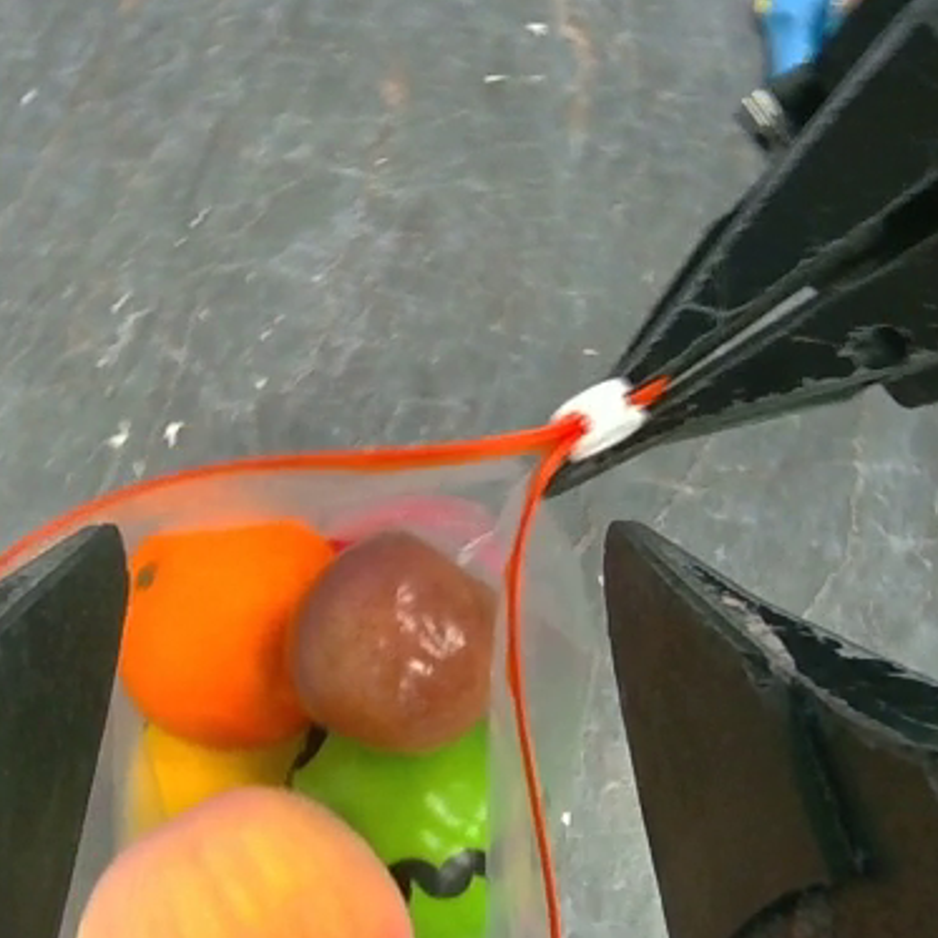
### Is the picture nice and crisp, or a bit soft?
It's a bit soft and slightly blurry.

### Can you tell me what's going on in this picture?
A clear zip bag with an orange-red seal holds several colourful fruit-like items, with dark gripper parts around it and a worn grey surface underneath.

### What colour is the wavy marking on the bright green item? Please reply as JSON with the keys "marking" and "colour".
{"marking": "wavy line", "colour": "black"}

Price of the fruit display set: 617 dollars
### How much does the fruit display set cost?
617 dollars

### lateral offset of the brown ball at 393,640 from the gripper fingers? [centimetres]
0.7 cm right.

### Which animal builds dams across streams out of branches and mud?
The beaver

